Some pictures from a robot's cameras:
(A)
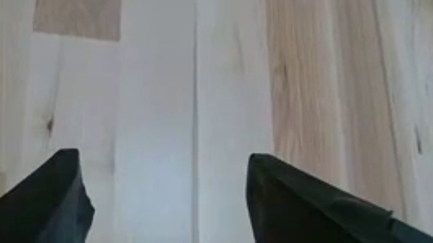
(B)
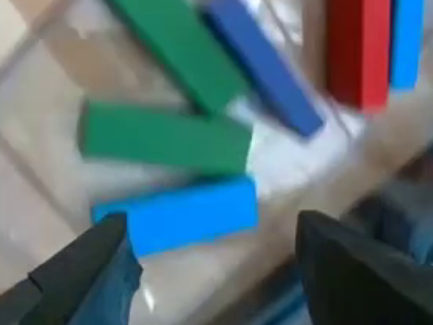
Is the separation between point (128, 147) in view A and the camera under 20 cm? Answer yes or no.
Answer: no
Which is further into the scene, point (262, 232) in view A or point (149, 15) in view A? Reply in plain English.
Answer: I think point (149, 15) in view A.
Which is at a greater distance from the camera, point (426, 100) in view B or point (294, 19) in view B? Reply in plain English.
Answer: Farther: point (426, 100) in view B
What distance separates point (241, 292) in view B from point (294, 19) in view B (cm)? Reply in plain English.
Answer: About 14.4 cm.
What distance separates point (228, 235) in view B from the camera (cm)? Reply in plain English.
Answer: That's 26.2 cm.
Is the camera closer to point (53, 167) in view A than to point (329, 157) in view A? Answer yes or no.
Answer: yes
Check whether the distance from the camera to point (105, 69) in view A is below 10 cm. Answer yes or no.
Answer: no
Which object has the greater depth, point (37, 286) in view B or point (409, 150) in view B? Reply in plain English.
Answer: Point (409, 150) in view B is further.
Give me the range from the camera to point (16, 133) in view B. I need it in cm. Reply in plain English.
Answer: Point (16, 133) in view B sits about 20.8 cm away.
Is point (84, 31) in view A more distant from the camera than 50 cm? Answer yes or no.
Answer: no
